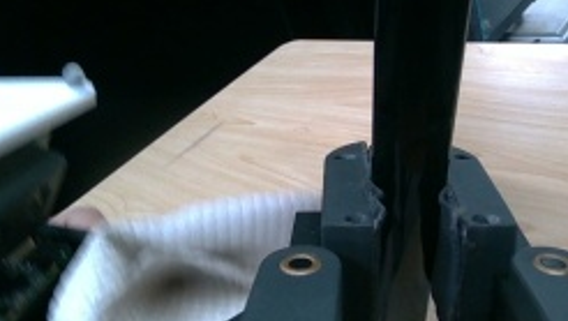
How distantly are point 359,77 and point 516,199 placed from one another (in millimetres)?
285

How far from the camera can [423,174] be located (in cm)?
8.3

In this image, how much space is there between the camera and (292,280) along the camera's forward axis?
2.70 inches

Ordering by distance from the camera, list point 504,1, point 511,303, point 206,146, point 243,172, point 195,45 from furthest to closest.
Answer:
point 504,1
point 195,45
point 206,146
point 243,172
point 511,303

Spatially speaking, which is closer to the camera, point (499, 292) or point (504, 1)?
point (499, 292)

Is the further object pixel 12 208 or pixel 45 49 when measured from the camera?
pixel 45 49

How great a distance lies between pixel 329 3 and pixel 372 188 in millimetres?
1589

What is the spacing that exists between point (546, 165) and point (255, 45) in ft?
4.01

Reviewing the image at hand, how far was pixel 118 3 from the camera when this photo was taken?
1.21m

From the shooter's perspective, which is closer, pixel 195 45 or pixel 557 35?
pixel 195 45

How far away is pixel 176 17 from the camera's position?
1308 millimetres

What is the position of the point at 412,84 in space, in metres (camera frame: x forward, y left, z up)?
(0.075, -0.020, 0.012)

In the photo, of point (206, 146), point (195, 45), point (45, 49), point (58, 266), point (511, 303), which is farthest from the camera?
point (195, 45)

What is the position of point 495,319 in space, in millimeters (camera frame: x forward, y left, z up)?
(76, -34, -26)

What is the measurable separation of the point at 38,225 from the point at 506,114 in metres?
0.38

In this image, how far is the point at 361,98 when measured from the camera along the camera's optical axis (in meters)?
0.54

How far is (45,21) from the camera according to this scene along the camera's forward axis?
1109 mm

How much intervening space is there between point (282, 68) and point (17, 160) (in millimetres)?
568

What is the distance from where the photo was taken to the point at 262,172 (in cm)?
49.5

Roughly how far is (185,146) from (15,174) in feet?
1.56

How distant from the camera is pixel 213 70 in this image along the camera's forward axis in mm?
1396

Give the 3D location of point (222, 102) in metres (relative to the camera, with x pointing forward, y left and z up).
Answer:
(0.667, 0.076, 0.075)

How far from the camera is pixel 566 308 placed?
5.9 cm
